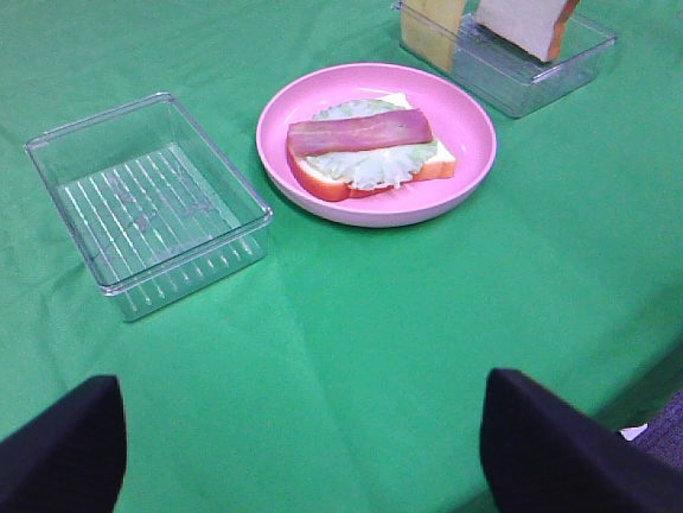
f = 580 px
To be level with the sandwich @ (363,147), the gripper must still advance 40.6 centimetres.
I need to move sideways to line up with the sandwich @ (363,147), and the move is 6.0 centimetres right.
